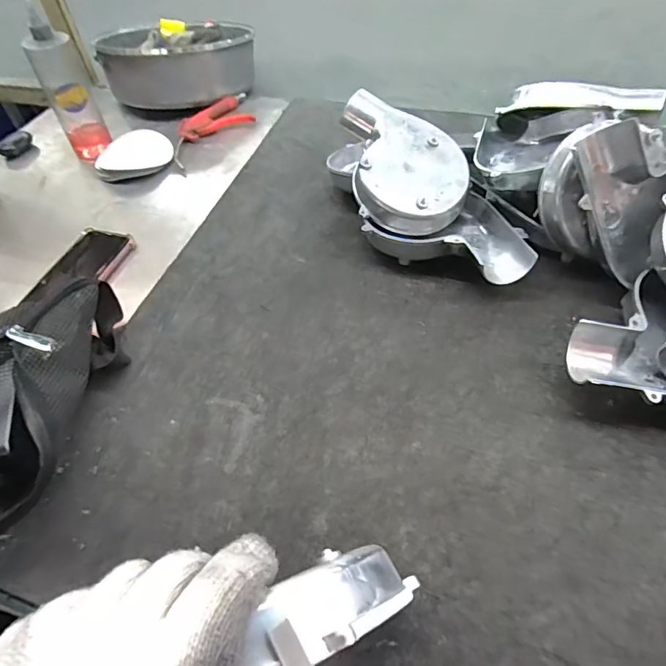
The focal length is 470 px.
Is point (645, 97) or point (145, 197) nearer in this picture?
point (645, 97)

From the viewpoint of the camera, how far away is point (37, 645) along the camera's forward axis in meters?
0.155

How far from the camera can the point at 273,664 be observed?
169 mm

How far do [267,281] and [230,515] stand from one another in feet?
0.883

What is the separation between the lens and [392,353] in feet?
1.559

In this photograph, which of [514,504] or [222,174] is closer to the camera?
[514,504]

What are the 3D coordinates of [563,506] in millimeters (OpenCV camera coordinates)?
(183, 138, 369)

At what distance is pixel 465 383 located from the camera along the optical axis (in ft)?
1.470

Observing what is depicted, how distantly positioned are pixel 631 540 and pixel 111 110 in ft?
3.351

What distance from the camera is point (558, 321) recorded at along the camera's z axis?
0.484 meters

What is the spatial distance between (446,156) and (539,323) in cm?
23.3

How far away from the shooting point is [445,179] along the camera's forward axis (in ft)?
1.796

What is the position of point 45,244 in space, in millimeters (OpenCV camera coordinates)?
(-393, -122, 636)

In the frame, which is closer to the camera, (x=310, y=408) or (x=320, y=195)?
(x=310, y=408)

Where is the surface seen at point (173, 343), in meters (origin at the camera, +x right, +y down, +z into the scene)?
(-0.174, 0.012, 0.509)

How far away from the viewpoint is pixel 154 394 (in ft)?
1.539

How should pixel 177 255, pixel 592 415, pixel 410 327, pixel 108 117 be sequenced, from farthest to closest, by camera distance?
pixel 108 117, pixel 177 255, pixel 410 327, pixel 592 415

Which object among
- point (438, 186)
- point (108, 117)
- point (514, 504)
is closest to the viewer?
point (514, 504)

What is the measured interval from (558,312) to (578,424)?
5.19 inches

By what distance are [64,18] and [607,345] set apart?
43.16 inches

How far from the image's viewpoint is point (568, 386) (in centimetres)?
43.5

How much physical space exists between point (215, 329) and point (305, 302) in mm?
104

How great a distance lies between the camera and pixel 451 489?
0.387 metres
